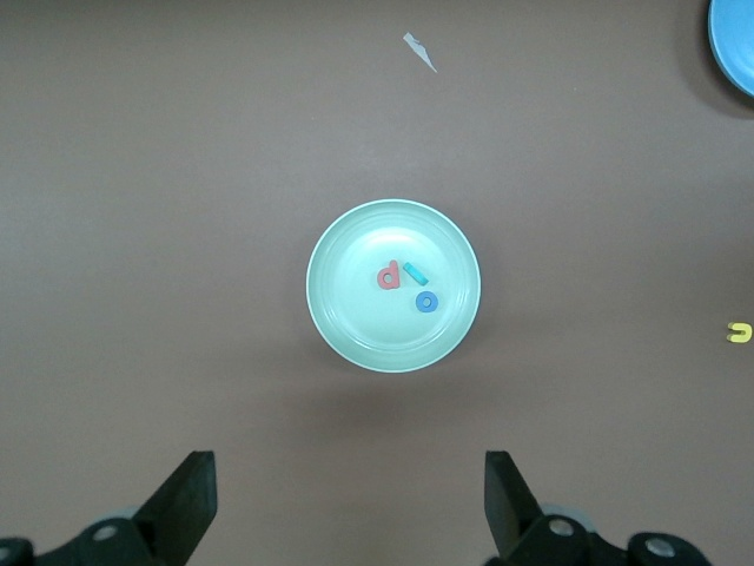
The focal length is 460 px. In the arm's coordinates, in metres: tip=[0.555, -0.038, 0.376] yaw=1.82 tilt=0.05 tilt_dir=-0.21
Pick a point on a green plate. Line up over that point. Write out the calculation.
Green plate: pixel (391, 317)
Going straight down, the gripper lands at: (379, 298)
Error right in the picture ≈ 0.013 m
Error up in the picture ≈ -0.024 m
Picture right, in the arm's axes = (cos(yaw), sin(yaw)) = (cos(1.82), sin(1.82)) = (-0.247, 0.969)
Picture up, in the arm's axes = (-sin(yaw), cos(yaw)) = (-0.969, -0.247)
Move = error right × picture right + error up × picture up = 0.013 × (-0.247, 0.969) + (-0.024) × (-0.969, -0.247) = (0.020, 0.019) m
New position = tip + move = (0.555, -0.038) + (0.020, 0.019) = (0.575, -0.019) m
Distance to move = √(0.020² + 0.019²) = 0.028 m
Already lined up (within 0.02 m)? 0.028 ≥ 0.02, so no
